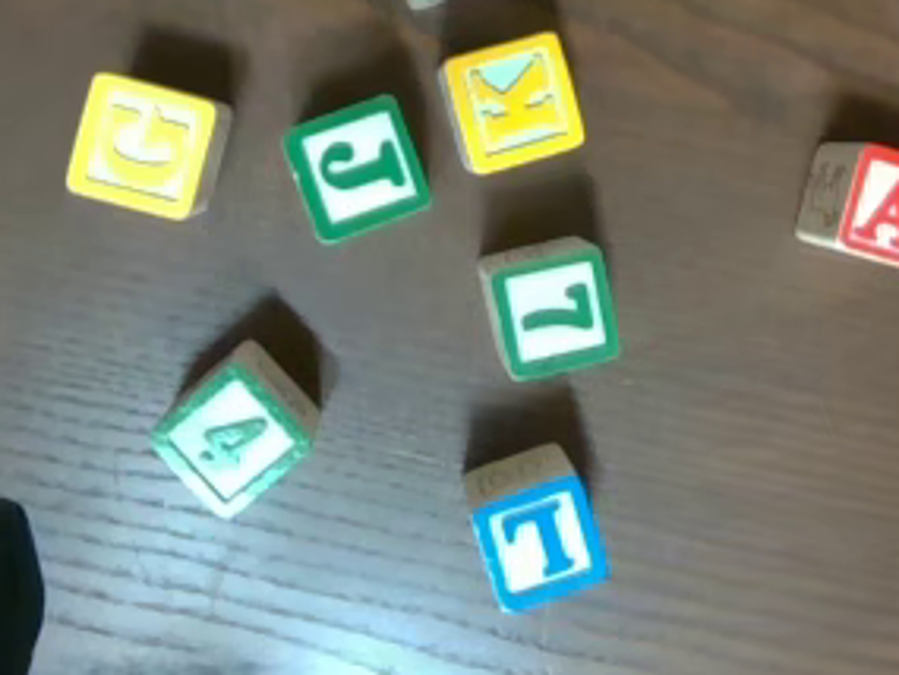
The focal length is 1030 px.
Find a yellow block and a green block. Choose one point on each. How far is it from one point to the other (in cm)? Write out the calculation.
Yellow block: pixel (506, 86), depth ≈ 25.8 cm
Green block: pixel (351, 156), depth ≈ 25.4 cm
Gap across the image ≈ 4.2 cm
Depth gap = 25.8 - 25.4 = 0.4 cm
Total distance = √(gap across the image² + depth gap²) = √(4.2² + 0.4²) = 4.2 cm
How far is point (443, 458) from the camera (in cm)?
29.2
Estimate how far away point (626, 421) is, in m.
0.30
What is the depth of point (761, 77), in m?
0.30
